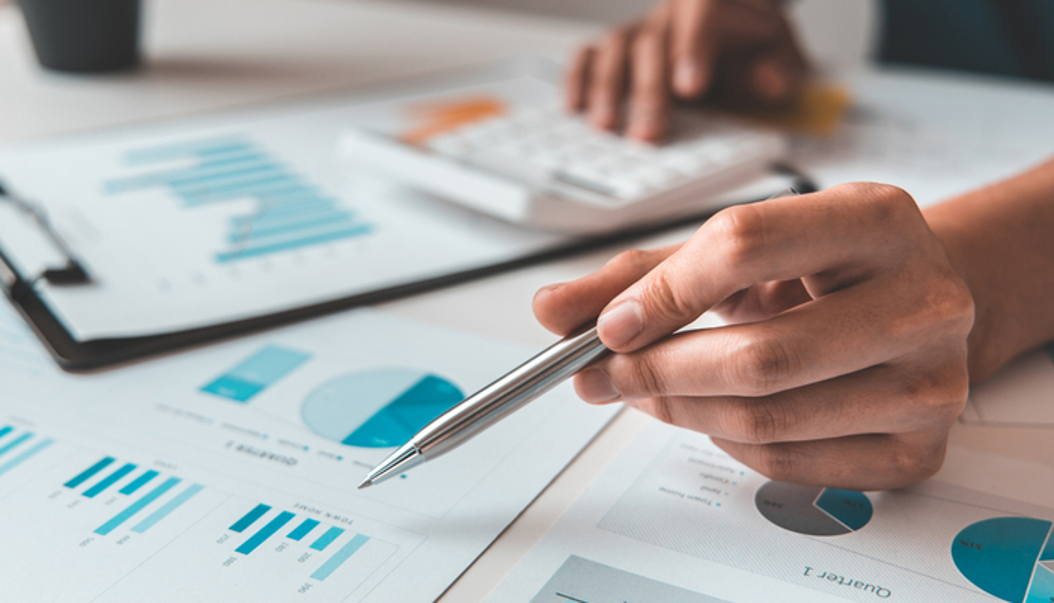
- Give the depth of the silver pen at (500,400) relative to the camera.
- 12.5 inches
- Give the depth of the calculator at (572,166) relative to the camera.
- 20.4 inches
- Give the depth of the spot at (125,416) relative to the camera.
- 14.3 inches
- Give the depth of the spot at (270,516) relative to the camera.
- 12.6 inches
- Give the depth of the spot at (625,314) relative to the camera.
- 12.5 inches
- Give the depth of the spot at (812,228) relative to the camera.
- 11.8 inches
